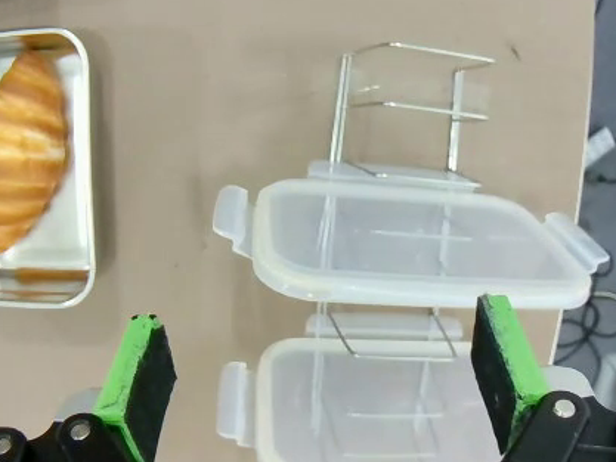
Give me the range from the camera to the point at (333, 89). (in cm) 37.9 cm
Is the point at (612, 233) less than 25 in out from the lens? no
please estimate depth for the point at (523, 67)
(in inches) 15.2 in
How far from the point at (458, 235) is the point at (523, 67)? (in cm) 17.3 cm
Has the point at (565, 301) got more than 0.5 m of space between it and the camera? no
